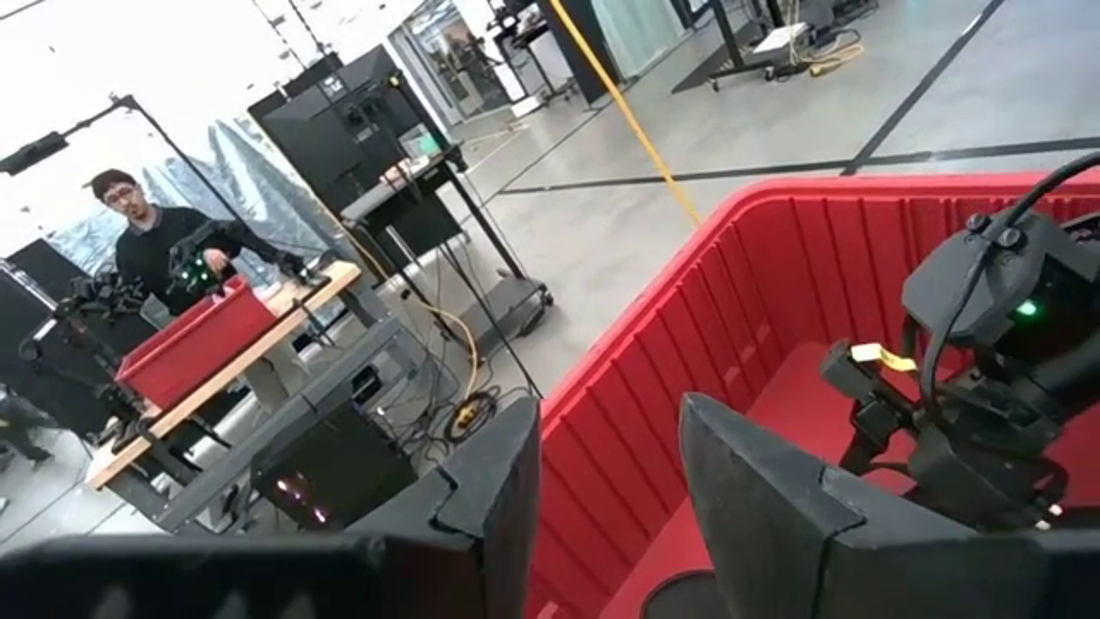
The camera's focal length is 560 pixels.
Prompt: Before I do anything, I need to know how wide the bin @ (203, 337) is.
A: 0.06 m B: 0.03 m C: 0.28 m D: 0.13 m
Response: C

